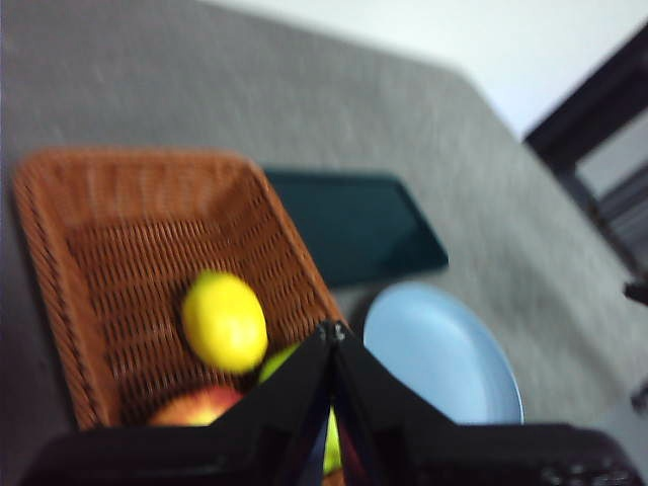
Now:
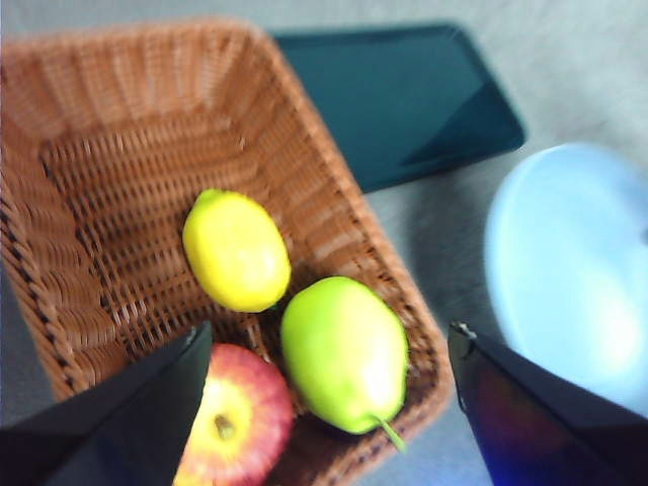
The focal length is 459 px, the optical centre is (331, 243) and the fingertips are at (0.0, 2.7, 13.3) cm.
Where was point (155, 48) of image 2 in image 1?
[174, 167]
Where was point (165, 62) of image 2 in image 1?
[179, 178]
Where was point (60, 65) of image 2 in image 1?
[101, 170]
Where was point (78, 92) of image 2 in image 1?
[108, 192]
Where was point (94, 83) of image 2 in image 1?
[122, 187]
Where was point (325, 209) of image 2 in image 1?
[296, 295]
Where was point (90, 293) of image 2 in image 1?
[98, 348]
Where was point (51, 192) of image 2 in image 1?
[74, 265]
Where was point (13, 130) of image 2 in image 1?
[55, 213]
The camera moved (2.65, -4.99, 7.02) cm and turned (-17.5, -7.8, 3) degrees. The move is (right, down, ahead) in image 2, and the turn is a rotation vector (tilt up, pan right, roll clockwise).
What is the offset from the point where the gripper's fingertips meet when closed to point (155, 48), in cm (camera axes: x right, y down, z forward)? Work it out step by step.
Match in image 1: (174, 167)
Lens distortion: small
Corrected for the turn = (174, 167) rotated by (17.5, 7.8, -3) degrees = (222, 24)
Shift in x = 222 - 155 = 67 px
Pixels from centre = 222 - 331 = -109 px
Depth = (focal length · move right - pixels from centre · move ahead) / shift = (459 · 2.65 - (-109) · 7.02) / 67 = (1216.35 - (-765.18)) / 67 = 1981.53 / 67 = 29.6 cm
Right of the camera = (x - centre x) · depth / focal length = (155 - 331) · 29.6 / 459 = -11.3 cm
Down from the camera = (y - centre y) · depth / focal length = (48 - 243) · 29.6 / 459 = -12.6 cm
Offset = (right, down, depth) - fingertips = (-11.3, -12.6, 29.6) - (0.0, 2.7, 13.3) = (-11.3, -15.3, 16.3) cm
Would closing now pinch that exact spot? no
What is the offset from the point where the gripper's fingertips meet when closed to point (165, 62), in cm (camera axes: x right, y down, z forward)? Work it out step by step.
Match in image 1: (179, 178)
Lens distortion: small
Corrected for the turn = (179, 178) rotated by (17.5, 7.8, -3) degrees = (228, 36)
Shift in x = 228 - 165 = 63 px
Pixels from centre = 228 - 331 = -103 px
Depth = (focal length · move right - pixels from centre · move ahead) / shift = (459 · 2.65 - (-103) · 7.02) / 63 = (1216.35 - (-723.06)) / 63 = 1939.41 / 63 = 30.8 cm
Right of the camera = (x - centre x) · depth / focal length = (165 - 331) · 30.8 / 459 = -11.1 cm
Down from the camera = (y - centre y) · depth / focal length = (62 - 243) · 30.8 / 459 = -12.1 cm
Offset = (right, down, depth) - fingertips = (-11.1, -12.1, 30.8) - (0.0, 2.7, 13.3) = (-11.1, -14.8, 17.5) cm
Would closing now pinch that exact spot? no
